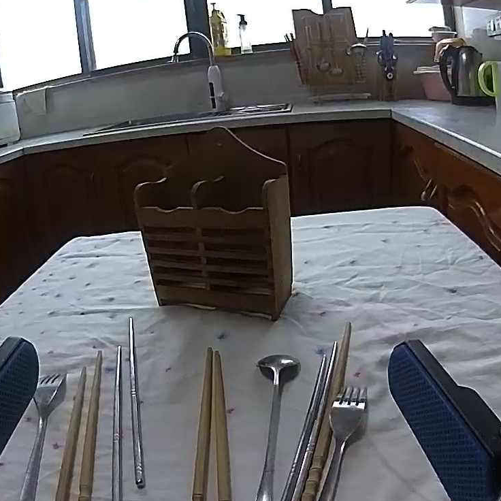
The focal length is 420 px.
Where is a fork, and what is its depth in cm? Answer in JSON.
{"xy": [37, 454], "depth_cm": 24.0}
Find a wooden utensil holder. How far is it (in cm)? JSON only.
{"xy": [218, 243], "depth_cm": 37.7}
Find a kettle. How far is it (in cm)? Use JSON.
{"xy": [462, 76], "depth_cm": 116.2}
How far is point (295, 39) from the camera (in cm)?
150.0
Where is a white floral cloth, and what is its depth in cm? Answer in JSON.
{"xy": [408, 297], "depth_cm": 36.7}
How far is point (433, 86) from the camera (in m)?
1.368
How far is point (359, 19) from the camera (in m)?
1.659
